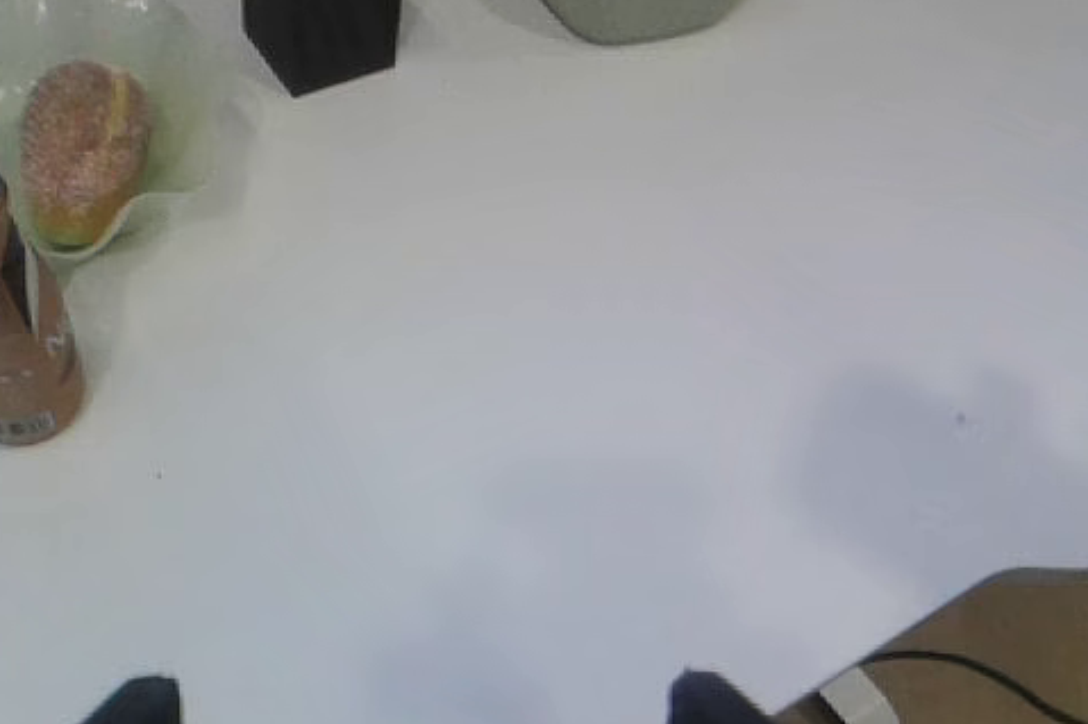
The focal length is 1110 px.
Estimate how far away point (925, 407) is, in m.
0.57
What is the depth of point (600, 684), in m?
0.48
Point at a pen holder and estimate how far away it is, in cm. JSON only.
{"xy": [323, 10], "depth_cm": 63.3}
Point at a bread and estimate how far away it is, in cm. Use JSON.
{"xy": [87, 116], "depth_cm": 55.7}
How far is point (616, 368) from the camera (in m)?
0.57
